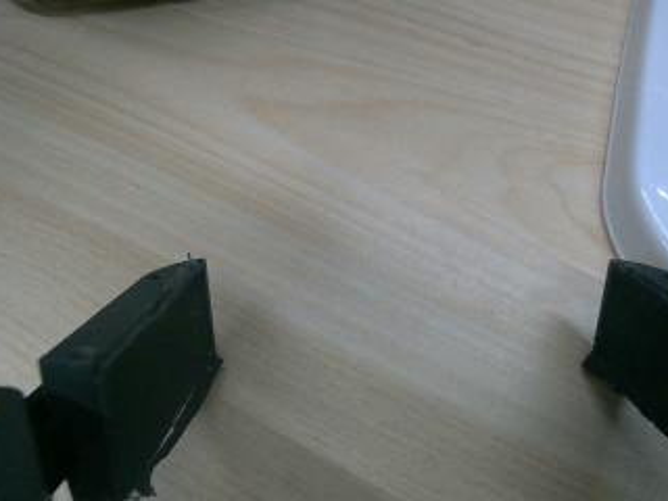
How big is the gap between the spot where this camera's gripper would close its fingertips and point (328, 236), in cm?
2.0

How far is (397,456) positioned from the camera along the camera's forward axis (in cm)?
8.9

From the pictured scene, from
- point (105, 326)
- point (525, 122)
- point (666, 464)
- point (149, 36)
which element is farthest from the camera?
point (149, 36)

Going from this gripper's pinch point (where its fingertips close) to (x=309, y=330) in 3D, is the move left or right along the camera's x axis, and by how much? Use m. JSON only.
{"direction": "left", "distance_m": 0.022}

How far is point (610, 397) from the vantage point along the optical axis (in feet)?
0.301

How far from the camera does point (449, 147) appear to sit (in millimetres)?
126

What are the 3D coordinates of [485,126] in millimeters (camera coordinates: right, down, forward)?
(44, -36, 129)

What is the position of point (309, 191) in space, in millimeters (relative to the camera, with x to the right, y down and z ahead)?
(-6, -16, 122)

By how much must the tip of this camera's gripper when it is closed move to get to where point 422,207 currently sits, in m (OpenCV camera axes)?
(0.007, -0.018, 0.006)

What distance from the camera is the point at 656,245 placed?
0.314ft

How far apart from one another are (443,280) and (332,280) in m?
0.026

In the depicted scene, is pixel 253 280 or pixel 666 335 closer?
pixel 666 335

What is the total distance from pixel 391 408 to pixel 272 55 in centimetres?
11.5

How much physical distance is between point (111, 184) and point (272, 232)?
4.8 centimetres

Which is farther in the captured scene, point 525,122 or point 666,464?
point 525,122

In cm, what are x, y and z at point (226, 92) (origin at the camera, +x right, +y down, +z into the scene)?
(-3.3, -4.8, 14.1)

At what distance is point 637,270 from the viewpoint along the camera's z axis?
0.076 m

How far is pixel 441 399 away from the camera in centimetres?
9.4

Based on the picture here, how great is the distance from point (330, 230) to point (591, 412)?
71 mm

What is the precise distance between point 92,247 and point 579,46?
15.8cm

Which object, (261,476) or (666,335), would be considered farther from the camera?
(261,476)

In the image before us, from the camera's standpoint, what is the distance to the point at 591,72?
5.41 inches

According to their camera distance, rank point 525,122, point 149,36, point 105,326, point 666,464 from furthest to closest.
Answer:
point 149,36 → point 525,122 → point 666,464 → point 105,326

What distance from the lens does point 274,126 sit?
133 mm

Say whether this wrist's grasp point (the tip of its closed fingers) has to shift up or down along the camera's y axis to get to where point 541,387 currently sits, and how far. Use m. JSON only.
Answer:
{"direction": "down", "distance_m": 0.023}

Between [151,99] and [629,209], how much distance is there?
13.6 centimetres

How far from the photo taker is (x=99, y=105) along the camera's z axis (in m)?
0.141
